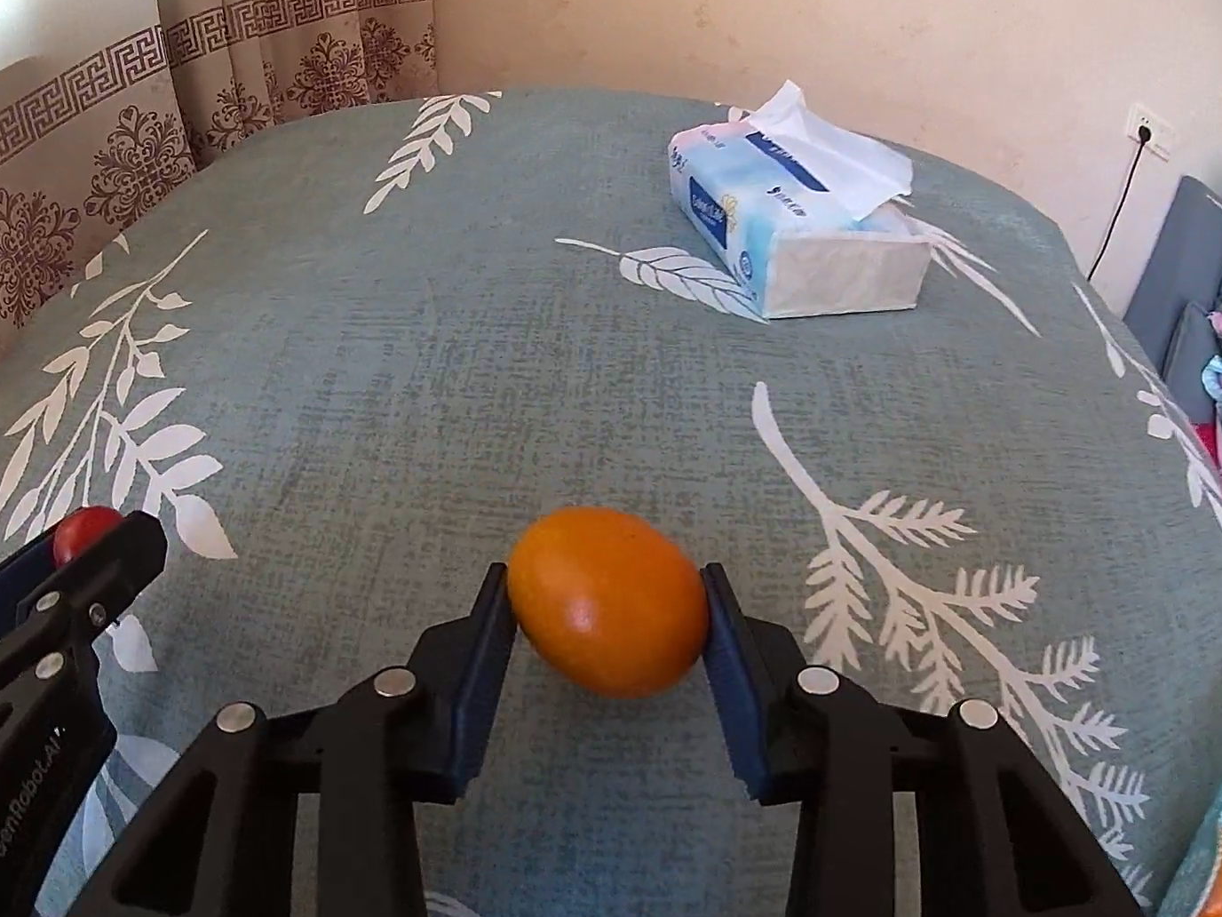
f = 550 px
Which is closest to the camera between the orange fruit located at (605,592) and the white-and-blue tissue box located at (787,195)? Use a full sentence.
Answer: Comparing how far the orange fruit located at (605,592) and the white-and-blue tissue box located at (787,195) are from the camera, the nearer is the orange fruit.
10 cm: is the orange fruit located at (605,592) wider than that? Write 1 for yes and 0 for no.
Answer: 0
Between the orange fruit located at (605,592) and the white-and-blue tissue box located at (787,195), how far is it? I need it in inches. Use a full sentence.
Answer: A string stretched from the white-and-blue tissue box located at (787,195) to the orange fruit located at (605,592) would measure 7.5 in.
